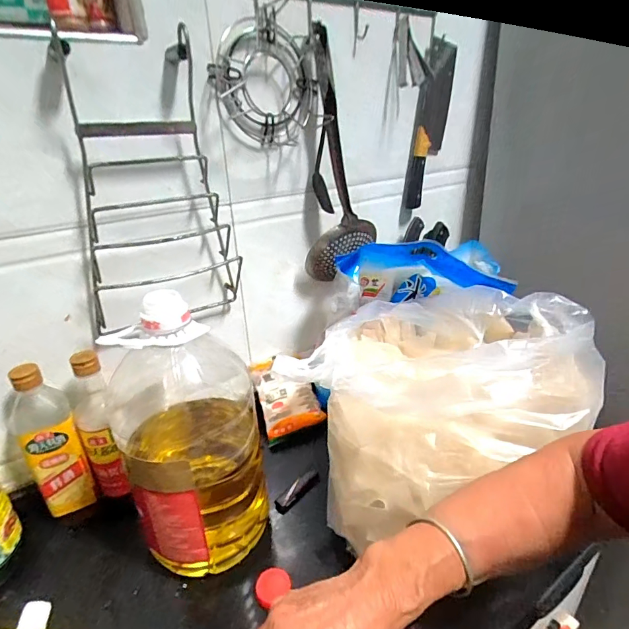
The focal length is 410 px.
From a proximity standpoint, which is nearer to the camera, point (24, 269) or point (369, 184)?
point (24, 269)

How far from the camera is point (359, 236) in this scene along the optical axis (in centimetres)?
67.3

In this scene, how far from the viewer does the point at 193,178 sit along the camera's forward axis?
55.1cm

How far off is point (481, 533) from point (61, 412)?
50.7cm

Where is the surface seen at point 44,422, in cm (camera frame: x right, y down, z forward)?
(-34.7, 13.9, 52.8)

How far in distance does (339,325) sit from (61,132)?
39.8 cm

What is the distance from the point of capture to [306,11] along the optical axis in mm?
570

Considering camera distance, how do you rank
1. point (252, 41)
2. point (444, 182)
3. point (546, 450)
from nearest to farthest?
1. point (546, 450)
2. point (252, 41)
3. point (444, 182)

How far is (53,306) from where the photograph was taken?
1.732 ft

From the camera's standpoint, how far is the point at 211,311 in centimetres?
66.5

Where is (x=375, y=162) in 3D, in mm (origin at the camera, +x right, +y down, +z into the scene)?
(141, -349, 946)

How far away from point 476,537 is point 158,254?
504 mm

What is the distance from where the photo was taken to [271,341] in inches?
29.70

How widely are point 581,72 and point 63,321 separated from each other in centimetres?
103.5

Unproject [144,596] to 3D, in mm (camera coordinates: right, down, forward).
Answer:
(-198, 329, 479)

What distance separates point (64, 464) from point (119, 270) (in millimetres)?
264

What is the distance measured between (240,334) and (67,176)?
0.33 metres

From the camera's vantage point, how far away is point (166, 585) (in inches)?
19.32

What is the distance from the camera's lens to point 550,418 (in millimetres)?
409

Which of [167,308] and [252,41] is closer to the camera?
[167,308]

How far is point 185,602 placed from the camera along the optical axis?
479 mm

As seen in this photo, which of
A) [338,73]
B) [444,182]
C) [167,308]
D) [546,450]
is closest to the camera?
[546,450]
